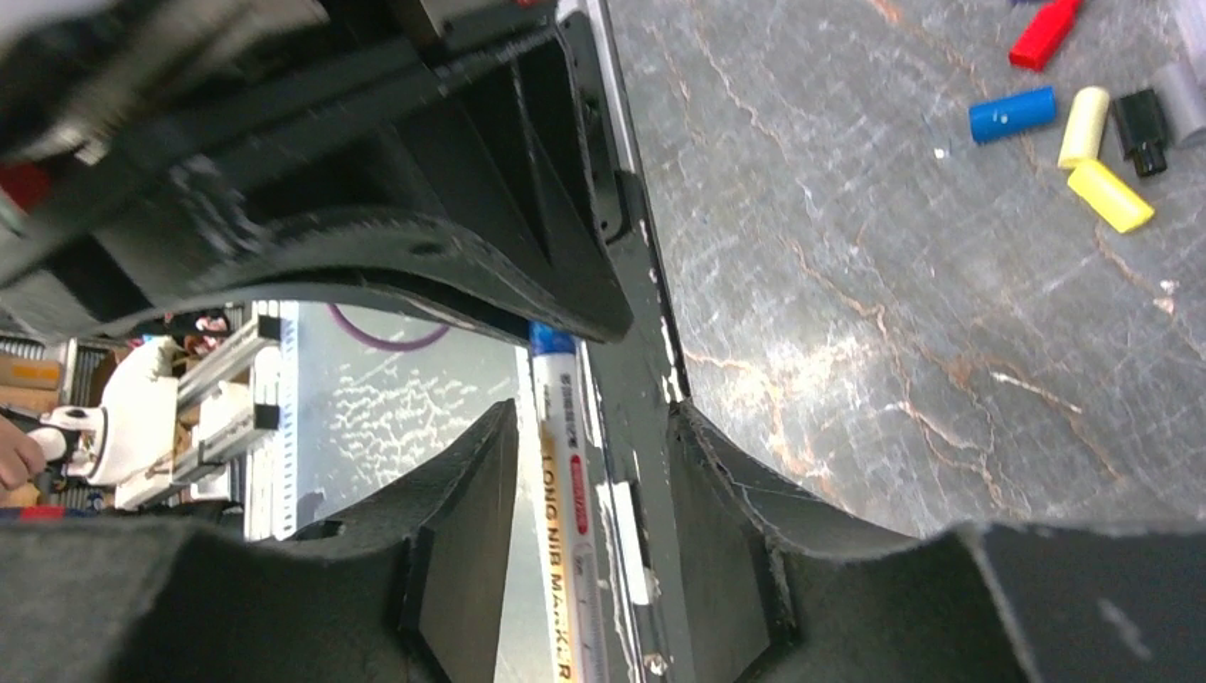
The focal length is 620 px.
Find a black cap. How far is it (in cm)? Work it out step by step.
Position in the image: (1137, 107)
Endpoints: (1132, 94), (1154, 174)
Apparent size = sqrt((1154 - 1132)**2 + (174 - 94)**2) = 83 px
True size ~ 3.4 cm
Depth = focal length * true size / apparent size = 620 * 3.4 / 83 = 25.4 cm
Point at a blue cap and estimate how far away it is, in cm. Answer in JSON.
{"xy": [1018, 113], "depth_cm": 26.5}
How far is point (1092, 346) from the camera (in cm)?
24.4
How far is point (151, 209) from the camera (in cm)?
7.5
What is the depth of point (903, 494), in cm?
27.8
